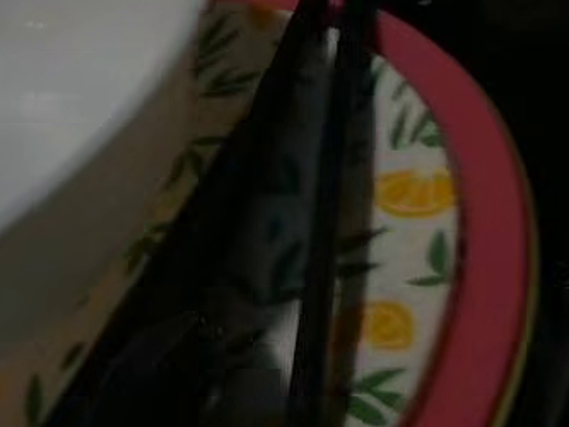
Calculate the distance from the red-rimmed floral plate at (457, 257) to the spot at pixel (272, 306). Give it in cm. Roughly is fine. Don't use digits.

four centimetres

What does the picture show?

A dim close-up of a plate with a pinkish-red rim and a fruit and leaf pattern, with a white rounded dish at the left and dark gripper-like parts in front.

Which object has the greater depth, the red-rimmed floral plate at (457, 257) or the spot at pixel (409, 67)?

the spot at pixel (409, 67)

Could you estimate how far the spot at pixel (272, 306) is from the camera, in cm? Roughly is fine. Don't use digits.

thirteen centimetres

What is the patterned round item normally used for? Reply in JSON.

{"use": "serving or holding food"}

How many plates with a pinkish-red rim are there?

Just one

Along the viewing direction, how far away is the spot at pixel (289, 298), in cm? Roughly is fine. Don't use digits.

fourteen centimetres

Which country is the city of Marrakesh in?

Morocco

